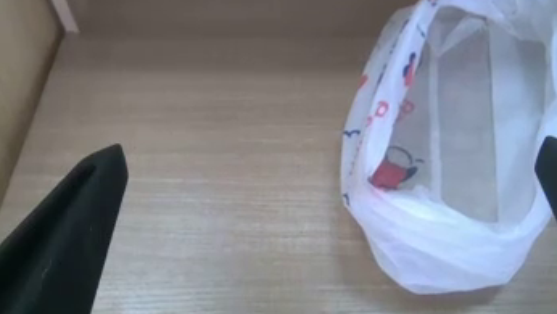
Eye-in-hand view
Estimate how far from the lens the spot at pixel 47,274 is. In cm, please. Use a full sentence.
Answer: From the viewpoint of this photo, the spot at pixel 47,274 is 8.4 centimetres away.
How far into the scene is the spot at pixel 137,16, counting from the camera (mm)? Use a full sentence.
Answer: Measured from the camera, the spot at pixel 137,16 is 598 millimetres away.
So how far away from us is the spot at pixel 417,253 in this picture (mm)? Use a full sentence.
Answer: The spot at pixel 417,253 has a depth from the camera of 372 millimetres.
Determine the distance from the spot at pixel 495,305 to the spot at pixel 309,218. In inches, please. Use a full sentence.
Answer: The estimated distance from the spot at pixel 309,218 to the spot at pixel 495,305 is 6.2 inches.
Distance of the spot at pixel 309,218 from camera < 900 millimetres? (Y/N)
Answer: Y
